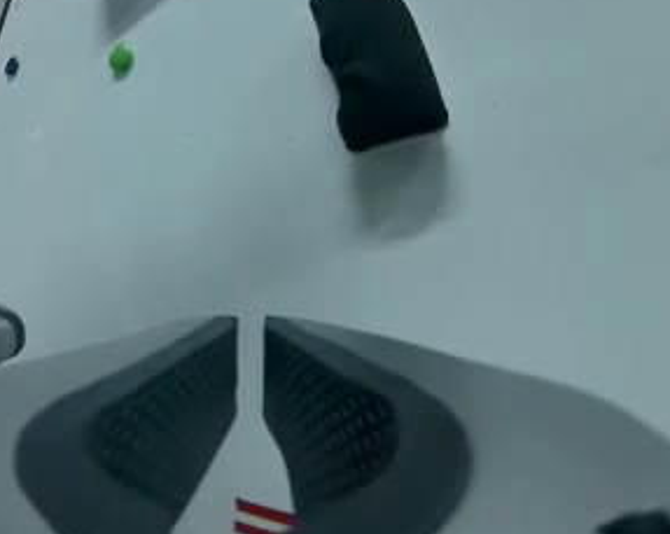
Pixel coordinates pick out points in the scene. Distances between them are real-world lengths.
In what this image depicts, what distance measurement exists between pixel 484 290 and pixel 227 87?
218 mm

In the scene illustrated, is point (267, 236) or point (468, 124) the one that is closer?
point (468, 124)

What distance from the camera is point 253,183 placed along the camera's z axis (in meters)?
0.227

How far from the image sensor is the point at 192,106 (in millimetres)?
237

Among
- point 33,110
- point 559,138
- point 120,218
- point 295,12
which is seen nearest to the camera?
point 559,138

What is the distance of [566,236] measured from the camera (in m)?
0.186

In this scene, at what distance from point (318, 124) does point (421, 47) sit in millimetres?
81

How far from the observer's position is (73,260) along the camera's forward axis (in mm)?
274

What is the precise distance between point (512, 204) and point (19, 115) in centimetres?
52.0

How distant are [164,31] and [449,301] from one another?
315 millimetres

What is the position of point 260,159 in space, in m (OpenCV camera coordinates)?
(-0.049, -0.071, 0.226)

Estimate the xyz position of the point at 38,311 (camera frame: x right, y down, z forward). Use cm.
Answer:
(-28.9, 6.7, 28.9)

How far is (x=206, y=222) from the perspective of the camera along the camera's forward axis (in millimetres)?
238

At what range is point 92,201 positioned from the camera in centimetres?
26.7

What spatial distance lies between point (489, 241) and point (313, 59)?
16.0cm

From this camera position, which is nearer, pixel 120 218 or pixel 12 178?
pixel 120 218

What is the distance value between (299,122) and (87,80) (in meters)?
0.255

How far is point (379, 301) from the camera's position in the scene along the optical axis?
212 mm

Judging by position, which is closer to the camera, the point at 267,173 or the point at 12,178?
the point at 267,173

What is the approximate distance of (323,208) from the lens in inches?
8.53

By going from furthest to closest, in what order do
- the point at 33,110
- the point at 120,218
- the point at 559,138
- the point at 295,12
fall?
the point at 33,110 → the point at 120,218 → the point at 295,12 → the point at 559,138

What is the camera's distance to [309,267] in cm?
22.1

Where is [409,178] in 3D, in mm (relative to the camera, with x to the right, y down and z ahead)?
(45, -49, 204)
